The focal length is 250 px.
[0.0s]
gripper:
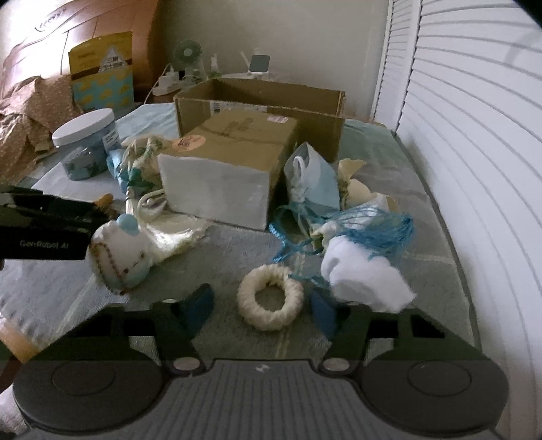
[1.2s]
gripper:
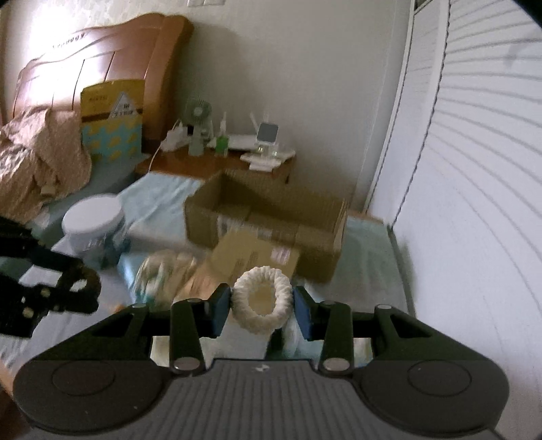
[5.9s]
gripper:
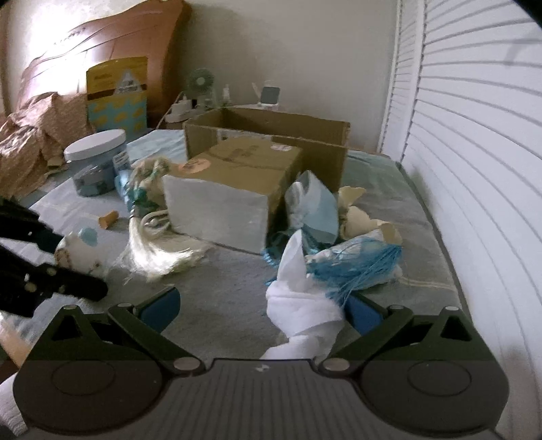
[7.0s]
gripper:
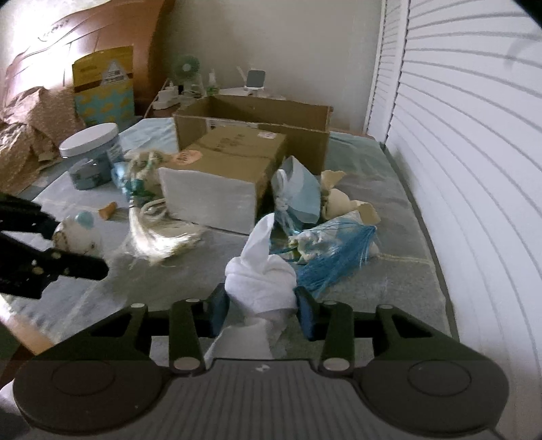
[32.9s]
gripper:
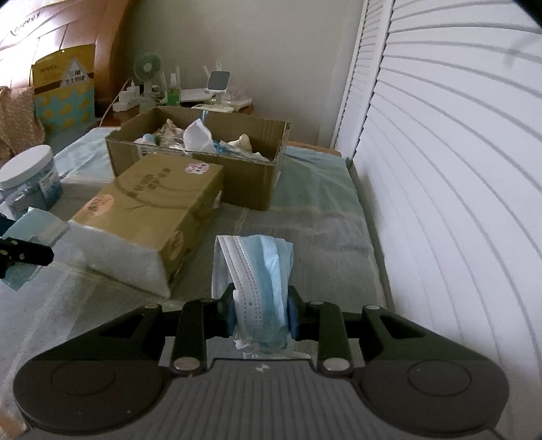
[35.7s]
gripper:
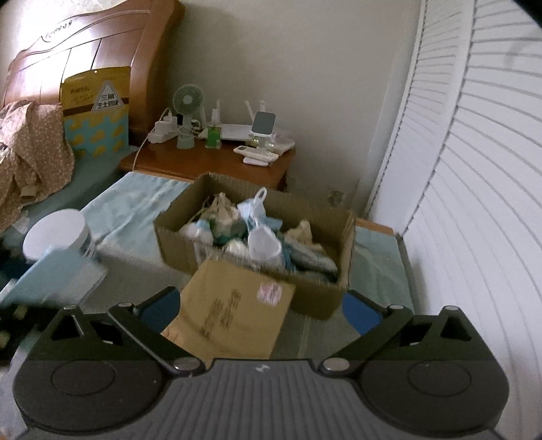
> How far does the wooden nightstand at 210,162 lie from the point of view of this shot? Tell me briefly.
702 mm, roughly.
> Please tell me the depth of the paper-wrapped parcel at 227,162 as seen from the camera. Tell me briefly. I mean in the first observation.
179 mm, roughly.
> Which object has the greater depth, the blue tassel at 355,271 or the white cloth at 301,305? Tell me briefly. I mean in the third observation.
the blue tassel
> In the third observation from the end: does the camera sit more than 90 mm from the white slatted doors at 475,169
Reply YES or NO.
YES
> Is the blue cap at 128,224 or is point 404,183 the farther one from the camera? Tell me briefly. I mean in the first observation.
Point 404,183, by depth.
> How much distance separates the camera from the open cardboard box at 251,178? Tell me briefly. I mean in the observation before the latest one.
Roughly 266 mm.
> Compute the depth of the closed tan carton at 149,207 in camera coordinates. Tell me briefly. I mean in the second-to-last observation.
I'd estimate 182 mm.
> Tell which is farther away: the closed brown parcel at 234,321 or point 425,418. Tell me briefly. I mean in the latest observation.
The closed brown parcel at 234,321, it's more distant.
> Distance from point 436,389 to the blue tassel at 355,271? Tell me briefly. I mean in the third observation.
It's about 111 mm.
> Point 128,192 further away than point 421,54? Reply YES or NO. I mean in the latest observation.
NO
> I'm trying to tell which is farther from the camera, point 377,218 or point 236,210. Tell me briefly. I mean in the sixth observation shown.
Looks like point 377,218.
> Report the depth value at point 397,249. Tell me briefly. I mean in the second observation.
Point 397,249 sits about 459 mm away.
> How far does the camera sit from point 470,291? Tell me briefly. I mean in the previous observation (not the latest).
Looks like 123 mm.
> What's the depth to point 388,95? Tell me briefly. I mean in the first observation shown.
667 mm or so.
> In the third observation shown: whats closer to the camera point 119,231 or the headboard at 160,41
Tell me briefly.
Should be point 119,231.
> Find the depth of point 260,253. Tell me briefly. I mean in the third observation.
That's 209 mm.
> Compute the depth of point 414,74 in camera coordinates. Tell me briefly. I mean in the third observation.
Depth: 397 mm.
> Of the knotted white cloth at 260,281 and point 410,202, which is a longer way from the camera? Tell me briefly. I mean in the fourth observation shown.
That would be point 410,202.
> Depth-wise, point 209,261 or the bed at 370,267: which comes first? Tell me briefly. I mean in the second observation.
Point 209,261 is closer.
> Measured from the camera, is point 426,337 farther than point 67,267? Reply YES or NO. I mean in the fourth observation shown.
NO
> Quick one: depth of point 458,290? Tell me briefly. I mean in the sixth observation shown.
I'd say 232 mm.
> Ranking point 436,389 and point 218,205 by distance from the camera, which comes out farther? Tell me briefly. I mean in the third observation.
That's point 218,205.
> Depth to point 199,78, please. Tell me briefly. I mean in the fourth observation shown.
845 mm or so.
